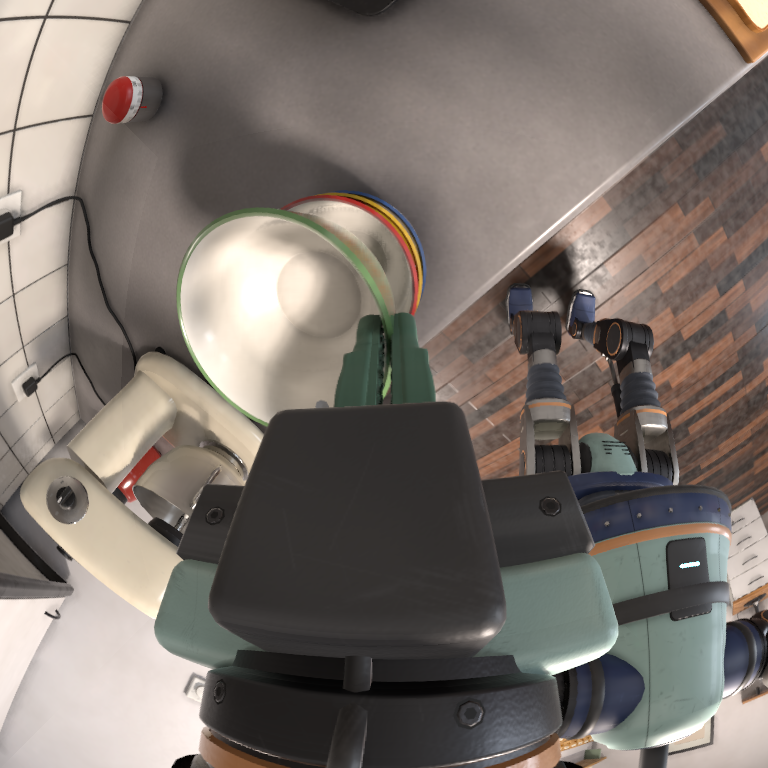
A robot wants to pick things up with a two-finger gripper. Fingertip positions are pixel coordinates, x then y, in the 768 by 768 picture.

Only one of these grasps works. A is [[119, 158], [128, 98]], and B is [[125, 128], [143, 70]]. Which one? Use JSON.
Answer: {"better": "B", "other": "finger_hits_object"}

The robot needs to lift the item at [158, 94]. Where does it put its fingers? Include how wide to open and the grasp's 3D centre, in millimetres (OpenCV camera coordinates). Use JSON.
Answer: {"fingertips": [[127, 130], [139, 68]], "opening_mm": 82, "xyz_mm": [-299, -338, 210]}

